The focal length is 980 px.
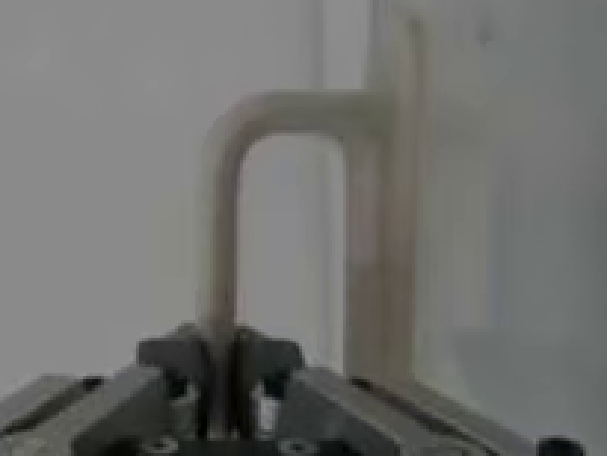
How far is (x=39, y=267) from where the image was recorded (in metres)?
0.555

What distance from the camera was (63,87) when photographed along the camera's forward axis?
55.1 cm

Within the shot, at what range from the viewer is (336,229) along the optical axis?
587mm

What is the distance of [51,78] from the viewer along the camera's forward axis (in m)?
0.550

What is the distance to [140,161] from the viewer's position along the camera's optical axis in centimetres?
56.0

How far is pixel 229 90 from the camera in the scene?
1.860ft

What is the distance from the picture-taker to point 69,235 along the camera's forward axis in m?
0.556

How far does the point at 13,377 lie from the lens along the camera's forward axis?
0.557 metres

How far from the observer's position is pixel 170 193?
564 mm

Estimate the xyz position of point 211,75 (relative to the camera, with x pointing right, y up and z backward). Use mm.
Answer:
(-54, 89, -564)
